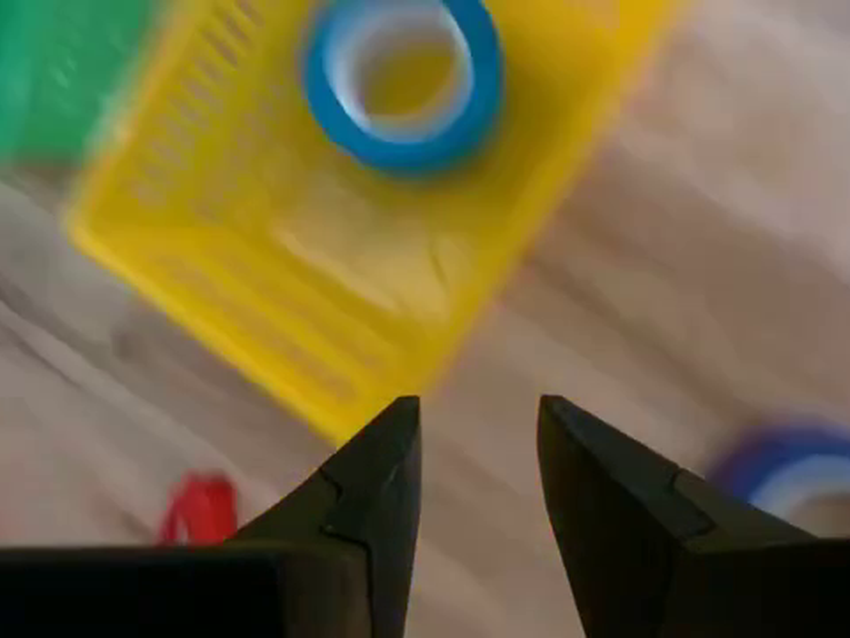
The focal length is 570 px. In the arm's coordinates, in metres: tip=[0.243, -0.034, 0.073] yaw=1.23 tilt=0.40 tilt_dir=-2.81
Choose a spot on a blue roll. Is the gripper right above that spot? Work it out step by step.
Blue roll: pixel (399, 80)
Going straight down, the gripper lands at: (528, 364)
Error right in the picture ≈ -0.041 m
Error up in the picture ≈ 0.095 m
Picture right, in the arm's axes = (cos(yaw), sin(yaw)) = (cos(1.23), sin(1.23)) = (0.334, 0.942)
Picture up, in the arm's axes = (-sin(yaw), cos(yaw)) = (-0.942, 0.334)
Move = error right · picture right + error up · picture up = -0.041 · (0.334, 0.942) + 0.095 · (-0.942, 0.334) = (-0.103, -0.007) m
Target = tip + move = (0.243, -0.034) + (-0.103, -0.007) = (0.140, -0.041) m
Length of the move = √((-0.103)² + (-0.007)²) = 0.103 m
Lined up (within 0.02 m)? 0.103 ≥ 0.02, so no
